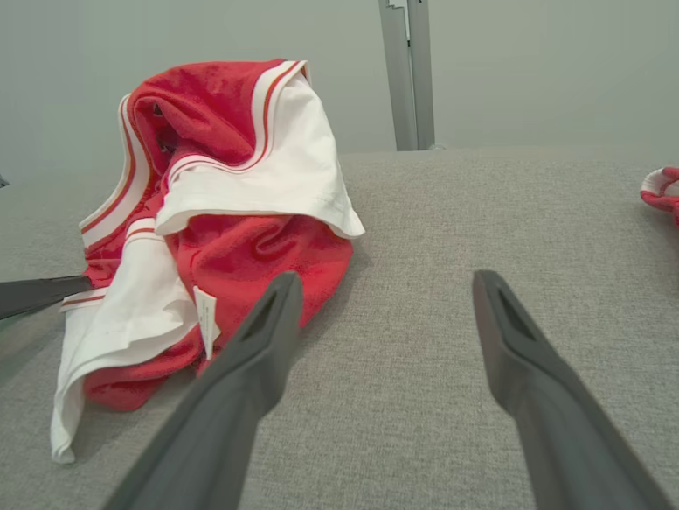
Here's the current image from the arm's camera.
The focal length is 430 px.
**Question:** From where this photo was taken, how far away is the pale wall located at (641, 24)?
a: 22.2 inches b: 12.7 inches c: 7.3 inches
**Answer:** a

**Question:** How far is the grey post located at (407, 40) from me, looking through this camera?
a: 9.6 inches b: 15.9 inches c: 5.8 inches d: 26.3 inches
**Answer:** d

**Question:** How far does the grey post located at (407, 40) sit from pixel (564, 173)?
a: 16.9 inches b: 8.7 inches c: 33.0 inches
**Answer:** a

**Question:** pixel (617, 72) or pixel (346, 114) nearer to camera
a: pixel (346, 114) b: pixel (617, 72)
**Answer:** b

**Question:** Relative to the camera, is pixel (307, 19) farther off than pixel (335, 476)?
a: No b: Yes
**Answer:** b

